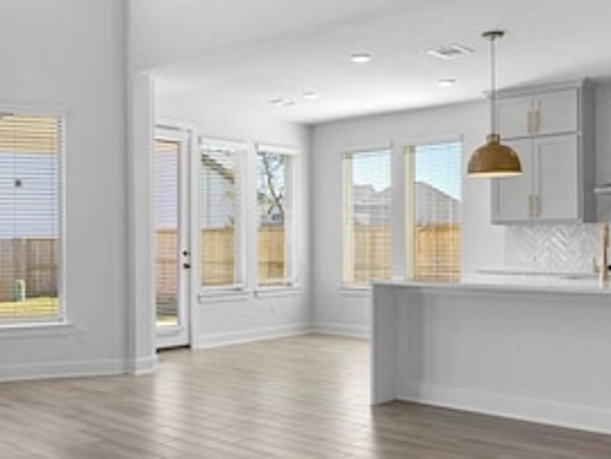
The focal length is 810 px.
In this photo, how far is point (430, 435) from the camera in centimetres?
487

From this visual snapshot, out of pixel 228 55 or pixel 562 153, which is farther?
pixel 562 153

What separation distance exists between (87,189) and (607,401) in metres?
4.52

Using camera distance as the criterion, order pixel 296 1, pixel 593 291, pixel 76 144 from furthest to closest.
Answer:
pixel 76 144, pixel 296 1, pixel 593 291

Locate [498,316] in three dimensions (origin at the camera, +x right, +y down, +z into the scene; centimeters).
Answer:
(125, 58, 544)

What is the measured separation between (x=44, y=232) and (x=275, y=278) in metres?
3.89

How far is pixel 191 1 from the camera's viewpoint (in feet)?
21.8

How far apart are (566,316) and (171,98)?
492cm

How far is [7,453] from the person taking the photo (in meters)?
4.33

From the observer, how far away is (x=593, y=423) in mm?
5020

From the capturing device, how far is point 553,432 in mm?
4983

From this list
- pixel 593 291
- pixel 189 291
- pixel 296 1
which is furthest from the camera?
pixel 189 291

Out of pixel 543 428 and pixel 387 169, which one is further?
pixel 387 169

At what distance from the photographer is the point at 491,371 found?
5483mm

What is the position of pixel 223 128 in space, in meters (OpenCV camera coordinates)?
(-0.98, -1.18, 9.43)

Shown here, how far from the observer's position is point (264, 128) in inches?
393

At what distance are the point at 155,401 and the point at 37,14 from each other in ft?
11.6

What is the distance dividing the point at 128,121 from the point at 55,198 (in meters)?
0.97

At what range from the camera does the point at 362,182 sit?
33.6 feet

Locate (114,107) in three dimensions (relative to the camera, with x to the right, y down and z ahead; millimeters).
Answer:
(-1758, -1108, 7251)

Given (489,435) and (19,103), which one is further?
(19,103)

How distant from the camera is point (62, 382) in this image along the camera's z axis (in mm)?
6619

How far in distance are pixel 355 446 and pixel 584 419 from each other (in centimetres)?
149
